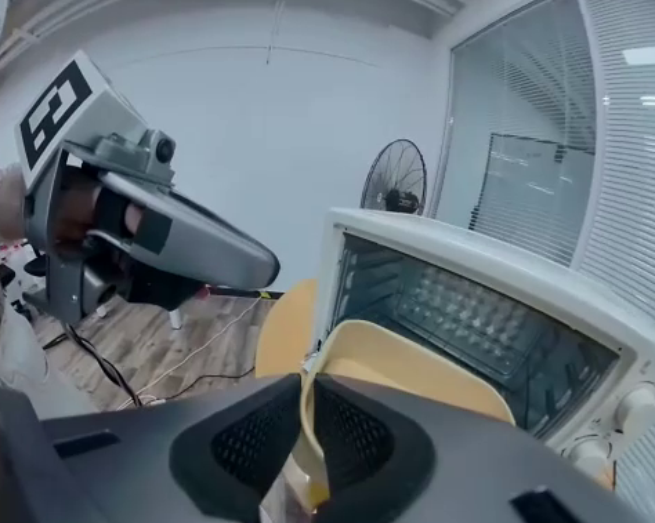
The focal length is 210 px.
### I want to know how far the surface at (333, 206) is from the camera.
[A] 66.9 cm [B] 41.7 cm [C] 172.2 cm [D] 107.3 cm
C

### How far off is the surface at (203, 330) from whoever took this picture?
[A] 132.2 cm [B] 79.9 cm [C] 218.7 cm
A

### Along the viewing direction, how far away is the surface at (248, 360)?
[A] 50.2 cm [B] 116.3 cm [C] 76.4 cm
B

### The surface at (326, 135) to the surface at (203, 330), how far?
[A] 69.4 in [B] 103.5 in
A

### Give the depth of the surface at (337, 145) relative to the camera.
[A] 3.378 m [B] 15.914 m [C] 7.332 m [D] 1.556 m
D

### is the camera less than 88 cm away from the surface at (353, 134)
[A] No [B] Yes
A

